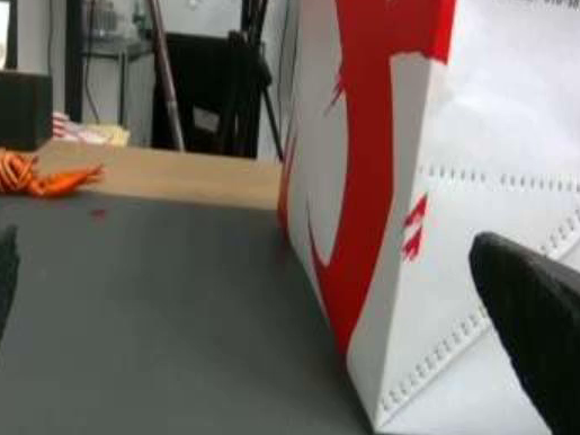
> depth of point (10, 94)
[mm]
646
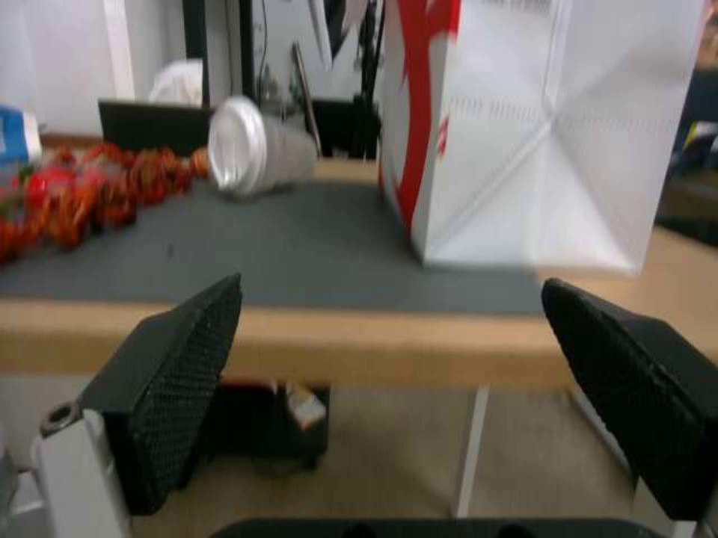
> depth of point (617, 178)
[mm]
279
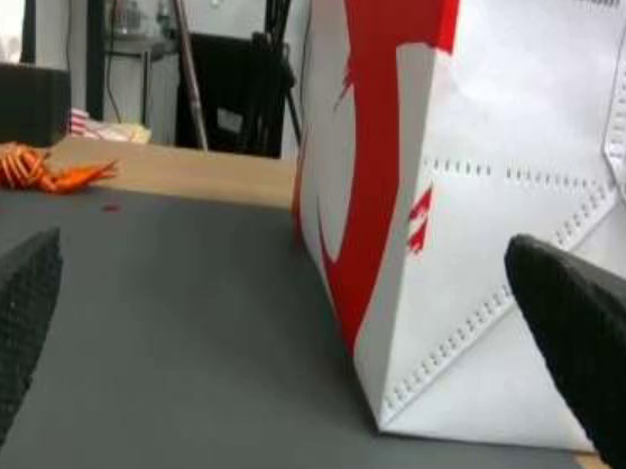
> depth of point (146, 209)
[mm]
487
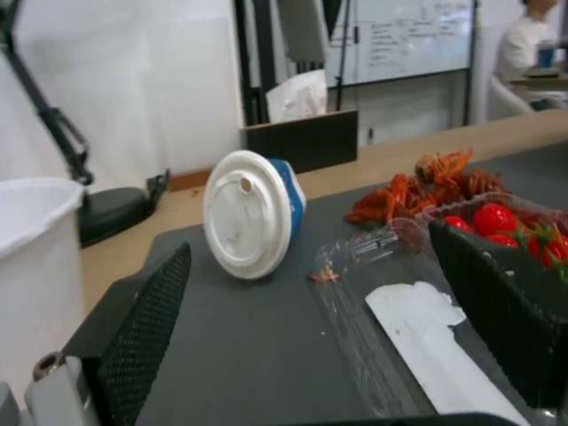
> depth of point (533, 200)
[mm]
332
